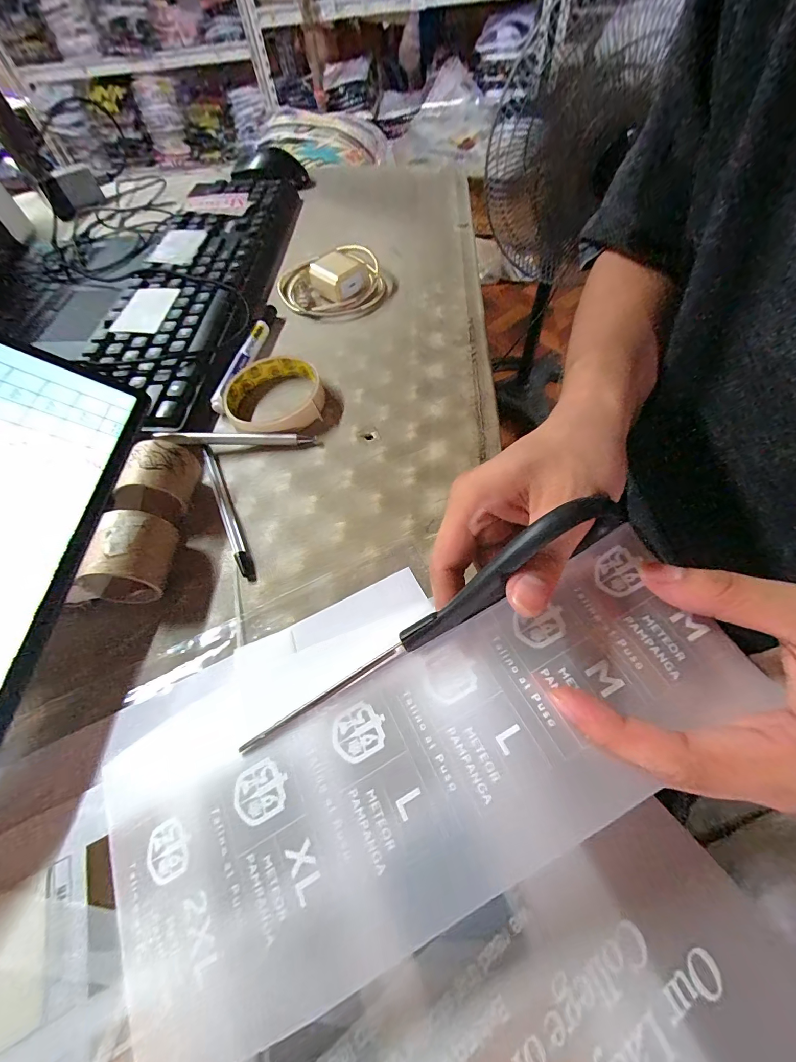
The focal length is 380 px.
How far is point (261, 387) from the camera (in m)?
0.314
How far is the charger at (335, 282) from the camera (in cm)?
40.2
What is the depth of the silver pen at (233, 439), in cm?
30.2
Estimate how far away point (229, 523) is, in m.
0.271
